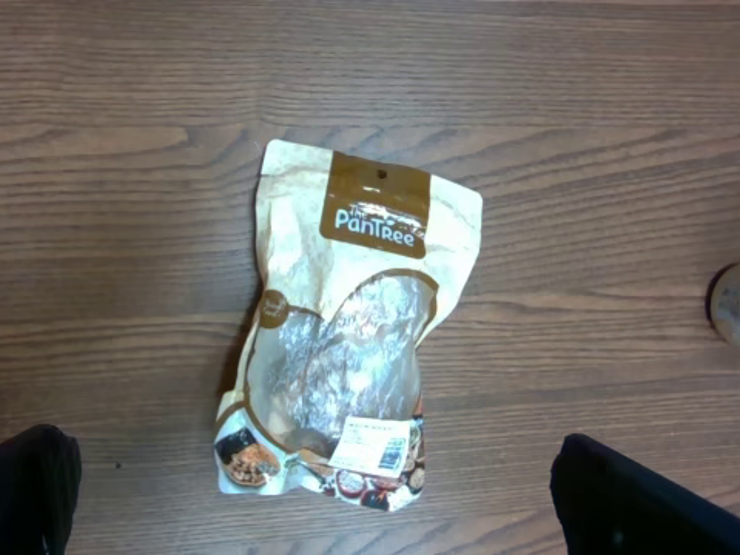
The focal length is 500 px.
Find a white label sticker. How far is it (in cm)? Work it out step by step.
Pixel: (373, 446)
Opposite edges: (365, 473), (373, 420)
Span in pixels = sqrt((373 - 365)^2 + (473 - 420)^2) = 54 px
True span: about 3.5 cm
Distance = focal length * true span / span in pixels = 500 * 3.5 / 54 = 32.4 cm
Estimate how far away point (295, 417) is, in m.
0.303
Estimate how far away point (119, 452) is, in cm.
32.6
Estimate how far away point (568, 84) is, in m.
0.368
